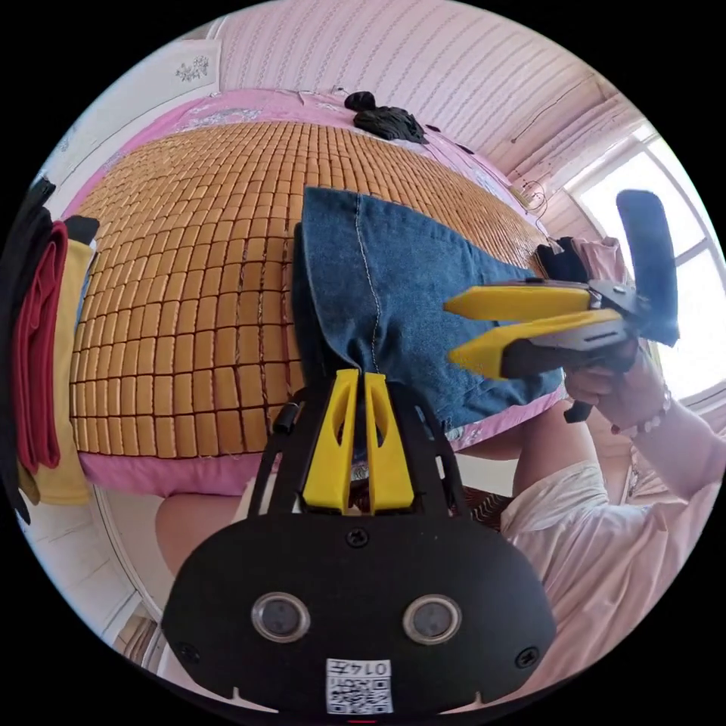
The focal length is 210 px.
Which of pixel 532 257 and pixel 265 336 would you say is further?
pixel 532 257

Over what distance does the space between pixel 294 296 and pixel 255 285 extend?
55mm

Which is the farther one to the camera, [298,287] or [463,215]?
[463,215]

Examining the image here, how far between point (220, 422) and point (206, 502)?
10.6cm

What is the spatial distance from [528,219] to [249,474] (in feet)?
5.589

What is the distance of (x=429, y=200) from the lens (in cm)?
44.1

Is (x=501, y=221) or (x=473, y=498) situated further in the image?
(x=501, y=221)

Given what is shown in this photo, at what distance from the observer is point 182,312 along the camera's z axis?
18.9 cm

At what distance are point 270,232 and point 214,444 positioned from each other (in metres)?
0.277

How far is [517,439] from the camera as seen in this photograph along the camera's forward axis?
1.723 ft

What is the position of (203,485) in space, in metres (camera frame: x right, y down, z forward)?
(-0.180, 0.129, 0.176)

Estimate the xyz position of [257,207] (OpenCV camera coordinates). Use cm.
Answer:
(-16.9, -25.5, 25.3)

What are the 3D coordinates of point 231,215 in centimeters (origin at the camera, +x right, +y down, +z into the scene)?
(-20.3, -23.3, 23.5)

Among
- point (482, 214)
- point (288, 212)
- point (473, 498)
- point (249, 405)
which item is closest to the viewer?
point (249, 405)

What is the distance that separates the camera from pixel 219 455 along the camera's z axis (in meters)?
0.177

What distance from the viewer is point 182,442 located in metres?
0.165

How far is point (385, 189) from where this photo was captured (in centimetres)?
37.6

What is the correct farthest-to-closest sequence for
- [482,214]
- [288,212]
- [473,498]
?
1. [482,214]
2. [473,498]
3. [288,212]

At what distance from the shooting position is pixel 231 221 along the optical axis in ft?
0.768

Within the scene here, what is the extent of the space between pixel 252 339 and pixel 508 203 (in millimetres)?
1426

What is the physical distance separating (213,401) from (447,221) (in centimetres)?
59.7

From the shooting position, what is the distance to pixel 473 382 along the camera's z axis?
24.5 centimetres

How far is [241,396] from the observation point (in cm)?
19.6
